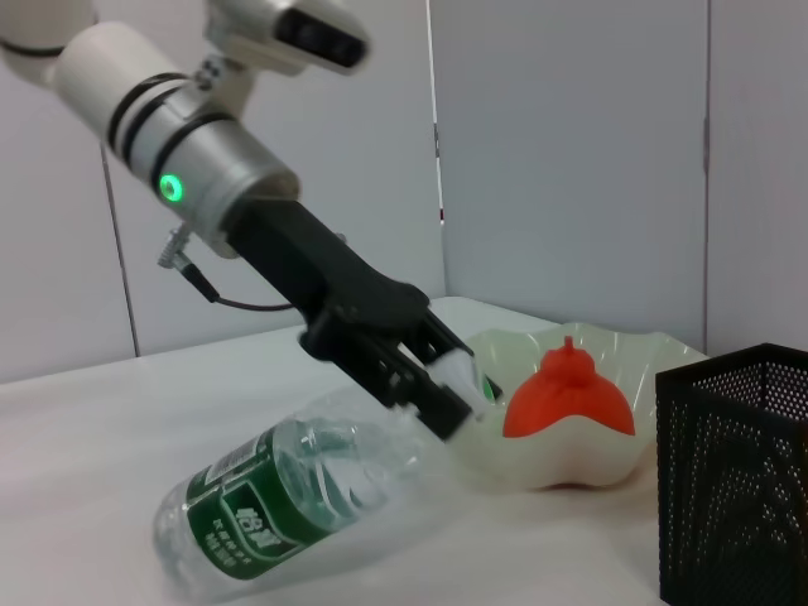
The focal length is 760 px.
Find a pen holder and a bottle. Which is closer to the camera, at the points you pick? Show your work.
Pen holder: pixel (730, 410), depth: about 30.5 cm
Bottle: pixel (323, 470), depth: about 34.1 cm
Compare the depths: 30.5 < 34.1
Answer: pen holder
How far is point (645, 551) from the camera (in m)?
0.402
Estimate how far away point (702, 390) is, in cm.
31.6
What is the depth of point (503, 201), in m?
0.913
